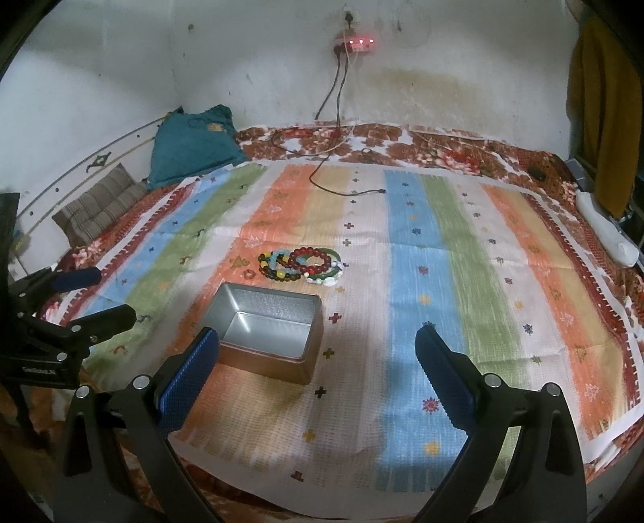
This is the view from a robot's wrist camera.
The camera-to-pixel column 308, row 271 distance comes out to 41 cm.
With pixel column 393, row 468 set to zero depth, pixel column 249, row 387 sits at 9 cm.
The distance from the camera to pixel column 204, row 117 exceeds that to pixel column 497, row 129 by 19 cm.
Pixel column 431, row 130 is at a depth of 89 cm.
